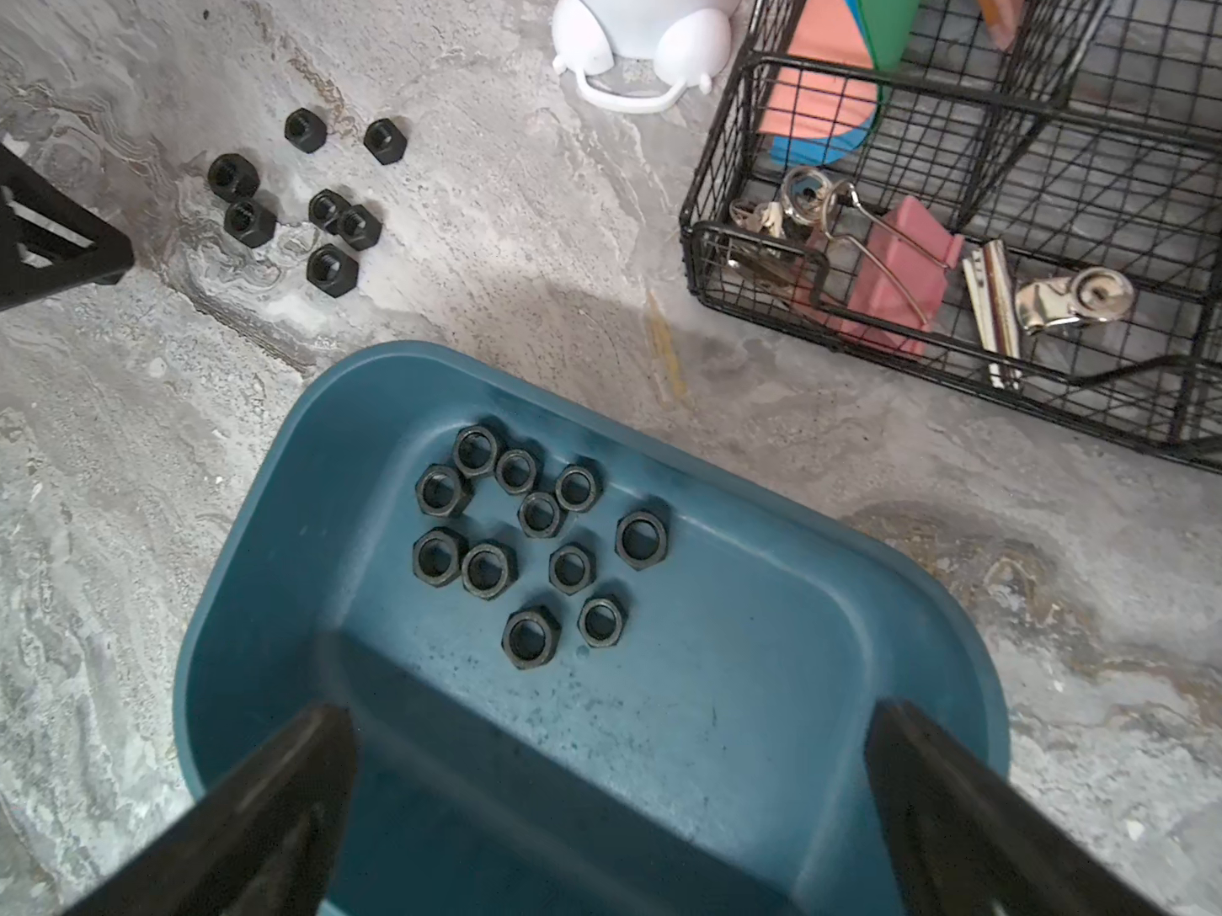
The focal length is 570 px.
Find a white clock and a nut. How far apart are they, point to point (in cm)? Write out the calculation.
White clock: at (650, 1), depth ≈ 24.7 cm
Nut: at (532, 629), depth ≈ 23.4 cm
Offset in the image plane ≈ 25.6 cm
Depth offset = 24.7 - 23.4 = 1.3 cm
Straight-line distance = √(offset in the image plane² + depth offset²) = √(25.6² + 1.3²) = 25.6 cm
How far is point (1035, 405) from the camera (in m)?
0.218
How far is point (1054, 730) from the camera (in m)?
0.205
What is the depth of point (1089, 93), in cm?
24.0
